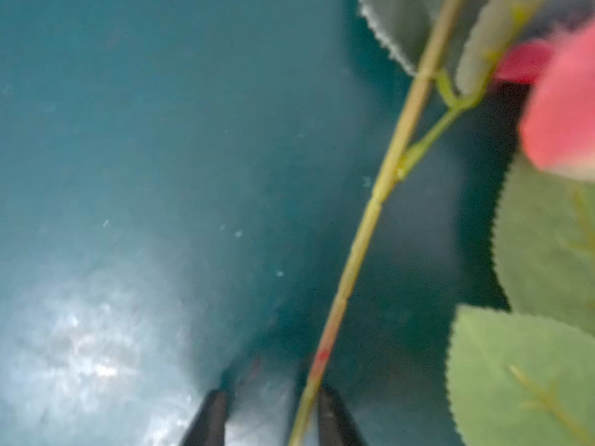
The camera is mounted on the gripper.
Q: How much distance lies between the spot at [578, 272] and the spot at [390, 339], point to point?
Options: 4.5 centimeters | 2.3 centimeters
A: 4.5 centimeters
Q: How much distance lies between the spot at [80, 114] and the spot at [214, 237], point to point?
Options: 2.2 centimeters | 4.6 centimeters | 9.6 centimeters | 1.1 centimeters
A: 4.6 centimeters
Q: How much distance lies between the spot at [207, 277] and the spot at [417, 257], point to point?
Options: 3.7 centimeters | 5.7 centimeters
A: 5.7 centimeters
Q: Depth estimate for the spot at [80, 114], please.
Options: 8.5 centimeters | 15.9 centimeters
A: 8.5 centimeters
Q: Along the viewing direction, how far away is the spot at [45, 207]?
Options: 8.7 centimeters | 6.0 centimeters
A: 8.7 centimeters
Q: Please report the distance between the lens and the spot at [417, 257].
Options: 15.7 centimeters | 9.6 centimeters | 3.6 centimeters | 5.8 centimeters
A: 9.6 centimeters
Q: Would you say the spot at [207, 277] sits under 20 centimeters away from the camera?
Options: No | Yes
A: Yes
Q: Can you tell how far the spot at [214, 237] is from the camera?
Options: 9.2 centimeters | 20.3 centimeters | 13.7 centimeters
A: 9.2 centimeters
